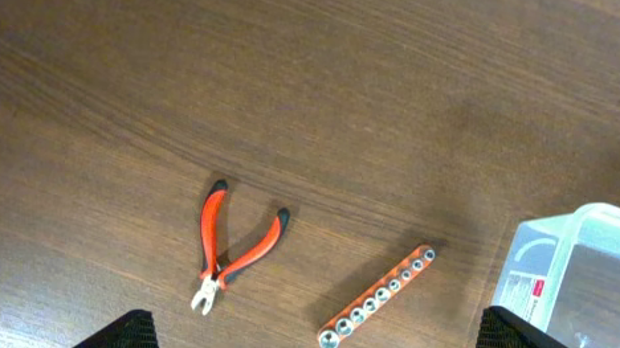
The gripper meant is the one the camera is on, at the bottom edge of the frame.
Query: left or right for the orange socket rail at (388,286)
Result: right
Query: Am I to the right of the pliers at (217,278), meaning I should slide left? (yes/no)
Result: yes
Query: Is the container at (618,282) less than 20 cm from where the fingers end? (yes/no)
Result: no
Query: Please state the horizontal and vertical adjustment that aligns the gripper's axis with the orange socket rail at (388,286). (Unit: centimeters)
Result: 5.7 cm right, 16.7 cm down
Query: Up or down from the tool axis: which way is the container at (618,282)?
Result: down
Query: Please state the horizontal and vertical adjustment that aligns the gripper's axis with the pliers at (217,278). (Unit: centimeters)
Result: 8.5 cm left, 15.7 cm down
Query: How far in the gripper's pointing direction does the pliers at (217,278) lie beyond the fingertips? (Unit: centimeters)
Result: about 21.2 cm
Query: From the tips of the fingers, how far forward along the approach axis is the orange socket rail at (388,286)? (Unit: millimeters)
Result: about 214 mm
